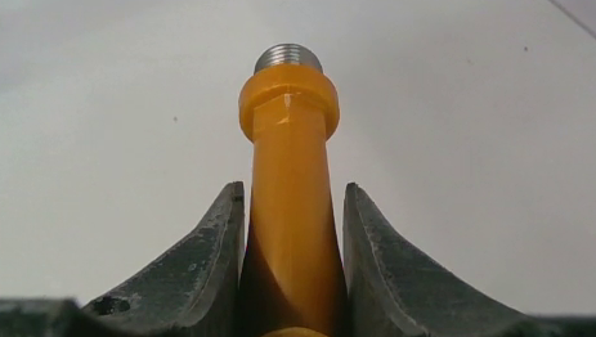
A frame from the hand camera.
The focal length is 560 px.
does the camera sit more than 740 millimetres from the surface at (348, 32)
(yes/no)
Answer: No
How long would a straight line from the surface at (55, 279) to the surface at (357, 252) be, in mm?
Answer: 345
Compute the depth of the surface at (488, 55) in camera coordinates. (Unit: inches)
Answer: 23.3
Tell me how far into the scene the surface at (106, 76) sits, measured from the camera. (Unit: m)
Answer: 0.497
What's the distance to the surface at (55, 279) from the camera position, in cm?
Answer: 39.2
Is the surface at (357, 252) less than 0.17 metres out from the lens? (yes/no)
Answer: Yes
